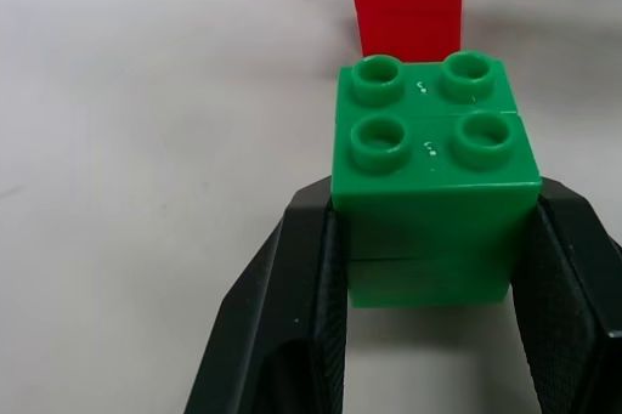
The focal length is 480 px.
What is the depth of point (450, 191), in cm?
7.4
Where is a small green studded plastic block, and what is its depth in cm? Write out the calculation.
Position in the image: (437, 183)
Edges: (332, 183), (539, 174)
Size in pixels = √((539 − 332)² + (183 − 174)²) = 207 px
Real size ≈ 3.2 cm
Distance from the camera = focal length × real size / size in pixels = 480 × 3.2 / 207 = 7.4 cm
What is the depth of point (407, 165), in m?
0.077
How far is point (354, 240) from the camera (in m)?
0.082
